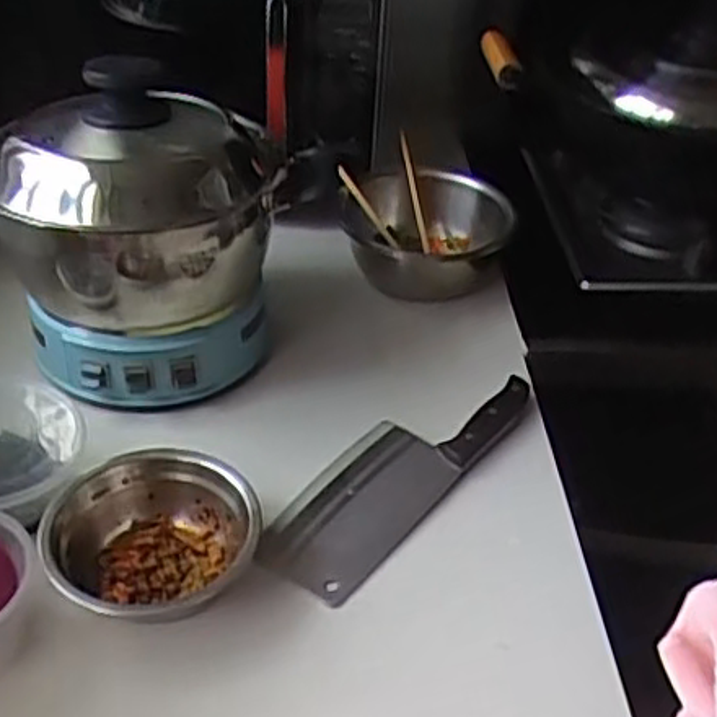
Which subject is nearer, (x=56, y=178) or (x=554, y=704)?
(x=554, y=704)

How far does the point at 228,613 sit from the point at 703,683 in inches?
14.11

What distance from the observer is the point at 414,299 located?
0.965m

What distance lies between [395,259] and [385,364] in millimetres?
107

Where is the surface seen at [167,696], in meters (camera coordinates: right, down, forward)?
(-0.129, 0.228, 0.619)

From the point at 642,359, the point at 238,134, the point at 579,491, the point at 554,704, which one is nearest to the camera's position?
the point at 554,704

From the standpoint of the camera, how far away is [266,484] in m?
0.890

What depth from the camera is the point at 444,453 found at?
30.85 inches

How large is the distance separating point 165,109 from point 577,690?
0.532m

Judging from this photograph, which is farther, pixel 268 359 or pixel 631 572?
pixel 631 572

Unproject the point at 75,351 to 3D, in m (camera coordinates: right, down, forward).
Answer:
(-0.241, -0.006, 0.796)

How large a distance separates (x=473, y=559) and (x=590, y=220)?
58.9 centimetres

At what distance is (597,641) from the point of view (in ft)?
2.112

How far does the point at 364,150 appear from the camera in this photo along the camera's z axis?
1066 mm

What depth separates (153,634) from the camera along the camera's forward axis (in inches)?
25.61

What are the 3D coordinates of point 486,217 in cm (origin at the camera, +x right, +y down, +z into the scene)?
(14.0, -15.4, 101.8)

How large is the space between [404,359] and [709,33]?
520 millimetres

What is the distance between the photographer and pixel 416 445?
0.791 meters

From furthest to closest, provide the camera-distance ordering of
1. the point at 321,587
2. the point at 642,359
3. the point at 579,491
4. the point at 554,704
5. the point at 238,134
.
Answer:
the point at 579,491 → the point at 642,359 → the point at 238,134 → the point at 321,587 → the point at 554,704

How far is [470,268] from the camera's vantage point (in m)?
0.947

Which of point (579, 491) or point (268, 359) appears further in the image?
point (579, 491)

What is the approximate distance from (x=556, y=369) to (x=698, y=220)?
0.274 meters

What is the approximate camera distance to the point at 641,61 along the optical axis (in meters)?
1.097
